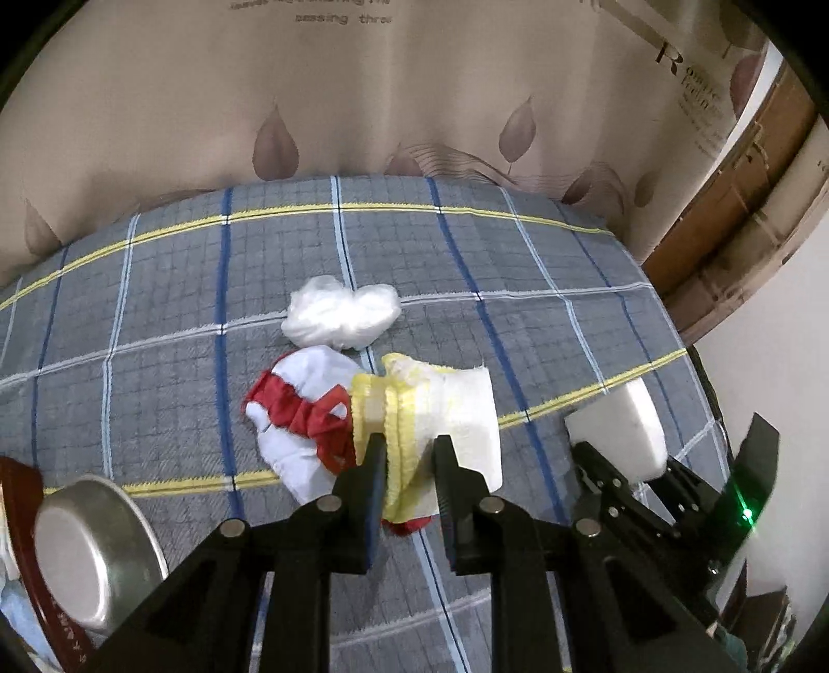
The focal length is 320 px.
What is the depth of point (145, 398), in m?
0.16
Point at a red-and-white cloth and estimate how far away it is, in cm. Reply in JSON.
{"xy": [298, 414], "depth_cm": 16.3}
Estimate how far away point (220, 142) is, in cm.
19.9
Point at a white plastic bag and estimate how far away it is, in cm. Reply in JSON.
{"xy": [342, 317], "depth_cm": 19.0}
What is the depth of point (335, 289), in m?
0.19
